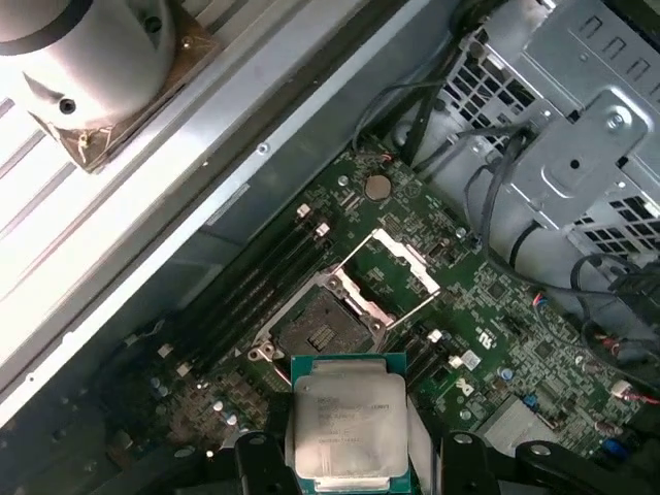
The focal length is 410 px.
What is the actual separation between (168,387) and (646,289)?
0.334 metres

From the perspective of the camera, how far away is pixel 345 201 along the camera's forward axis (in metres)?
0.323

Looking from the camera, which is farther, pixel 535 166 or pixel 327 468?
pixel 535 166

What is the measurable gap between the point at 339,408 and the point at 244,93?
11.32 inches

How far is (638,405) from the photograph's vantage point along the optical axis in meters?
0.313

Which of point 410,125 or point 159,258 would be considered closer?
point 159,258

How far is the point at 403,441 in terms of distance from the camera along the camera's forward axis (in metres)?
0.153

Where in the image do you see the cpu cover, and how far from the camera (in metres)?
[400,270], 0.320 metres

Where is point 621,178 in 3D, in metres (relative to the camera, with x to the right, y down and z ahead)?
(0.178, -0.044, 0.246)

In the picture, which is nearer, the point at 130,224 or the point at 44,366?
the point at 44,366

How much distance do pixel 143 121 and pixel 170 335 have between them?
18.4 cm

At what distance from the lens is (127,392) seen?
0.317m

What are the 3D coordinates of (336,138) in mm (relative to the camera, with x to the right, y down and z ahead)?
(7, -80, 290)

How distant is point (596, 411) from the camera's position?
31.2 cm

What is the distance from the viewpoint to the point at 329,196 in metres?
0.324

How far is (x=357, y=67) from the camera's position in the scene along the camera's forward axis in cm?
17.6

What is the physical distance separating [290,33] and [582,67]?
22.8 cm

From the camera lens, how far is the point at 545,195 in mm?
240
